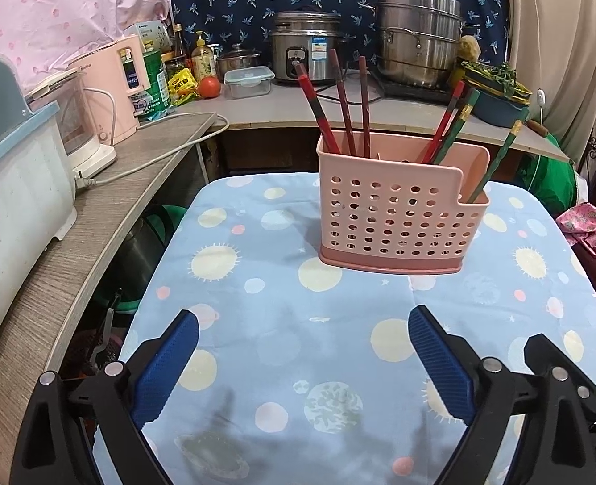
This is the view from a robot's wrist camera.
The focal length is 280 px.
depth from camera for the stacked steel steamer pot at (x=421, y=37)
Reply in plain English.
The range from the camera to the stacked steel steamer pot at (x=421, y=37) is 54.7 centimetres.

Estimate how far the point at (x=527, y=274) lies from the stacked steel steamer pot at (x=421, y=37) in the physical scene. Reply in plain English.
The distance from the stacked steel steamer pot at (x=421, y=37) to the point at (x=527, y=274) is 66.9 centimetres.

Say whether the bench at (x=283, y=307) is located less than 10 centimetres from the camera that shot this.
nope

